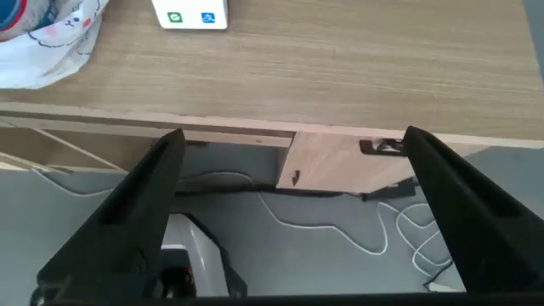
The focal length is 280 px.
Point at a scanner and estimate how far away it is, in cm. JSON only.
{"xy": [191, 13], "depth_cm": 37.5}
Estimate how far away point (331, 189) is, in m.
0.920
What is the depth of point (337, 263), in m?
1.008
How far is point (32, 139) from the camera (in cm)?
85.5
